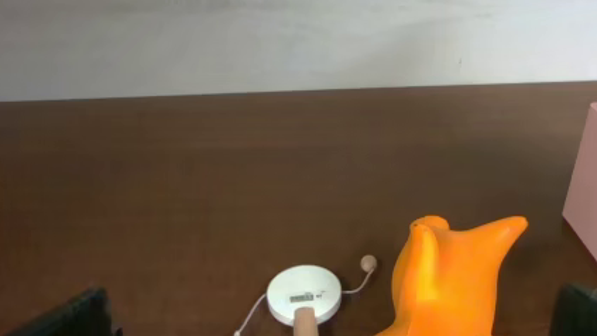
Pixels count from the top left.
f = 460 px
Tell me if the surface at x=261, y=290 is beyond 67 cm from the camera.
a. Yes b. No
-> b
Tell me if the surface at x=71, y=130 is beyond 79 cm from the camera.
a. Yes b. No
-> b
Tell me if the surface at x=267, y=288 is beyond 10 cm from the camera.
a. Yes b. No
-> a
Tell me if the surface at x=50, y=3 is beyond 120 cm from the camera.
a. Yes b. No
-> b
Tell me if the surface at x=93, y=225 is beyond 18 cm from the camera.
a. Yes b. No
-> a
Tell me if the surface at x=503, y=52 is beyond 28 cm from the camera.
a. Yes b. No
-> a
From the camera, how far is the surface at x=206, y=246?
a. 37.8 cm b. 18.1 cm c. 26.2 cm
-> a
